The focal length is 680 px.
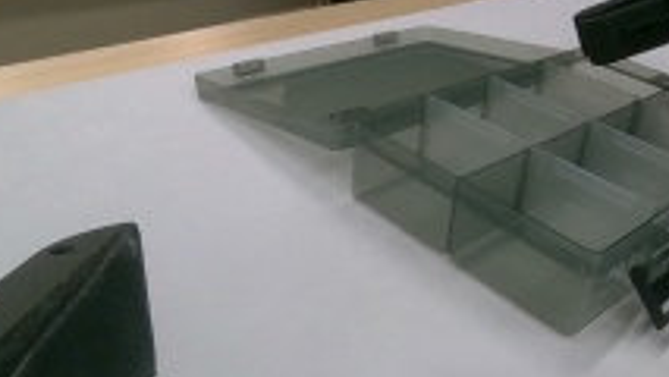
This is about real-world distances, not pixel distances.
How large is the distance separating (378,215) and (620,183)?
113mm

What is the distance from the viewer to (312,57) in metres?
0.47

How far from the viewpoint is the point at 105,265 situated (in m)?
0.08

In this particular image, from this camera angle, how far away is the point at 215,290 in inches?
10.39

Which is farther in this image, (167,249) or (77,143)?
(77,143)

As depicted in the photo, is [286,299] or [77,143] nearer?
[286,299]

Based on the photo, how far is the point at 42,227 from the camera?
295mm

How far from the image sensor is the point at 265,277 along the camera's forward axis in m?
0.27

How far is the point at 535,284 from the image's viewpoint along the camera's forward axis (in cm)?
25.3

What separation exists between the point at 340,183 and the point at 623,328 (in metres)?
0.15

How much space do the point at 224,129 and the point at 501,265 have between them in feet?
0.59

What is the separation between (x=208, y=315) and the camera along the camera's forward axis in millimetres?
252

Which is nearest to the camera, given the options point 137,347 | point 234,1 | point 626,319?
point 137,347

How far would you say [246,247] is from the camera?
0.949 feet

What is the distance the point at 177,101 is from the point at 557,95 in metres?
0.22

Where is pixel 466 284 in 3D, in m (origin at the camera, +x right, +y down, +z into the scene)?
(0.054, 0.039, 0.273)

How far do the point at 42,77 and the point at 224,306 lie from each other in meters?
0.29

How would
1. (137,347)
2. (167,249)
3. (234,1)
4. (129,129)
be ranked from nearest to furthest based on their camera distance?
(137,347)
(167,249)
(129,129)
(234,1)

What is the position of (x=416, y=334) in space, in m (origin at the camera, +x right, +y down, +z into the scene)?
(0.030, 0.054, 0.247)

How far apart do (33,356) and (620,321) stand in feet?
0.78

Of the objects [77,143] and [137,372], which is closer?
[137,372]

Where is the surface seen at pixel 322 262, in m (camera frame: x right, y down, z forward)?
(-0.005, 0.030, 0.282)

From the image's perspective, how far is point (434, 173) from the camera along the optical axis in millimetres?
272
